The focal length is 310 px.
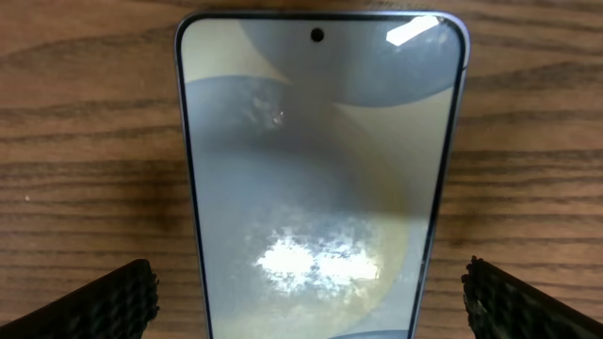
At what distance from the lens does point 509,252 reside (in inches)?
4.14

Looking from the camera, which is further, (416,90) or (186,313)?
(186,313)

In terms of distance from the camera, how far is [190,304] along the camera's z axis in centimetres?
12.1

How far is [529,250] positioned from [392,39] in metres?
0.09

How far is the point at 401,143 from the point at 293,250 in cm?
5.1

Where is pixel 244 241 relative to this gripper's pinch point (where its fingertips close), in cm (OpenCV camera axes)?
(-1.9, -0.9, 1.1)

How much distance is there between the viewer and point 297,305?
0.376 feet

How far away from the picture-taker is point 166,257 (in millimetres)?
113

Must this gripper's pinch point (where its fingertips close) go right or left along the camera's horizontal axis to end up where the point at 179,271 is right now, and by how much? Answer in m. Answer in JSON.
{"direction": "left", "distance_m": 0.045}

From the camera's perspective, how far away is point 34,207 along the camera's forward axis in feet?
0.36

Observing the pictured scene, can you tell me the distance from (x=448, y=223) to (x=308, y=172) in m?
0.05

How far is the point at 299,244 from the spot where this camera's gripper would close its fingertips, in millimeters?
14

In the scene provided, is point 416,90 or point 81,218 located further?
point 81,218

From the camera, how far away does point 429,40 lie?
8.1cm

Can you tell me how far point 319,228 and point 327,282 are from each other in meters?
0.02

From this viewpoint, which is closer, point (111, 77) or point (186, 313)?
point (111, 77)

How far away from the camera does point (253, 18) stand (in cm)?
8.0

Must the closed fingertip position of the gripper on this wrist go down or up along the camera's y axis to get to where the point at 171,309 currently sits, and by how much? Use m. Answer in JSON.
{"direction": "down", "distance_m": 0.022}

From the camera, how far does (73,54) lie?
0.09 m

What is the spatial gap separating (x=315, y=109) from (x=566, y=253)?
10.0cm

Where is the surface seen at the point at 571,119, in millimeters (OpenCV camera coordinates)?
(79, -15, 89)

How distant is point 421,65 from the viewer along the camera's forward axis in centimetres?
8.4

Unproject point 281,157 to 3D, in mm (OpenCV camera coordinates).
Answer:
(-7, -4, 97)

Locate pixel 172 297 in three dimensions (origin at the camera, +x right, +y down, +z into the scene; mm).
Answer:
(-51, 50, 120)

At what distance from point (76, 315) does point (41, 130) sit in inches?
2.63
